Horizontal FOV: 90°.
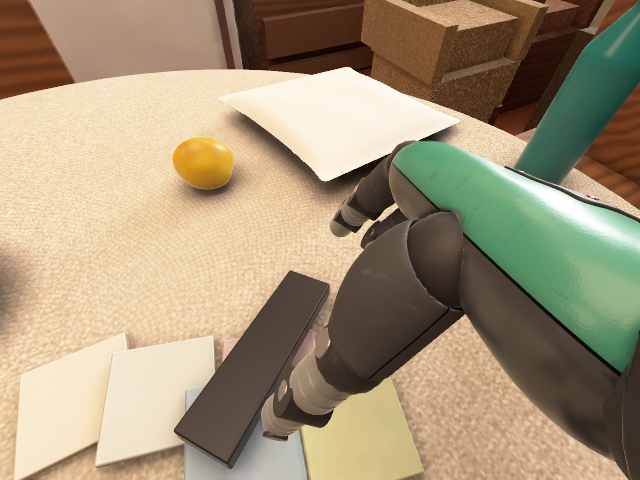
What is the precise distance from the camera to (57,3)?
3.910 feet

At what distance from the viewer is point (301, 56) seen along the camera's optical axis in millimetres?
2071

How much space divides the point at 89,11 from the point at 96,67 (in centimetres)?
20.7

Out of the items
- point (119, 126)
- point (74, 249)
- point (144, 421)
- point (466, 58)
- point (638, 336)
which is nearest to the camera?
point (638, 336)

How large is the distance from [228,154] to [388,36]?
1.47m

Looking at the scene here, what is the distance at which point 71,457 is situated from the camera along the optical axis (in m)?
0.26

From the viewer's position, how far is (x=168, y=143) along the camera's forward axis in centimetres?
53.8

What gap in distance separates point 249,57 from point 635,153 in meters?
2.06

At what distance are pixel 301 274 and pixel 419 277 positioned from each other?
263 mm

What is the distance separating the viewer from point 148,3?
4.326ft

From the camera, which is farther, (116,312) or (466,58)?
(466,58)

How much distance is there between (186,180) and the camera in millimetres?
433

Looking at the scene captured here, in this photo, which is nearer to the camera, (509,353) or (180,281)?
(509,353)

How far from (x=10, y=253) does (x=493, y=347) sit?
1.706 feet

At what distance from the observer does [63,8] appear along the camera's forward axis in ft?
3.96

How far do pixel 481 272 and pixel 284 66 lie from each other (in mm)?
2243

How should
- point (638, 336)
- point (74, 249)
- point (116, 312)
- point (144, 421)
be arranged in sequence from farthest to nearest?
1. point (74, 249)
2. point (116, 312)
3. point (144, 421)
4. point (638, 336)

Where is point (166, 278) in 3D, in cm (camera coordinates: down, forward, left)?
(4.4, 36.7, 17.7)

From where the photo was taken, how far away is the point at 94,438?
259 millimetres

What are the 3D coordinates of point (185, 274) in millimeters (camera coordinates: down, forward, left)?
(40, 371, 157)

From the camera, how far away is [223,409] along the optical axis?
246mm

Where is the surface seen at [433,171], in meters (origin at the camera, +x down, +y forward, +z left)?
(-0.024, 0.113, -0.040)

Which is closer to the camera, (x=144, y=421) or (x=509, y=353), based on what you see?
(x=509, y=353)
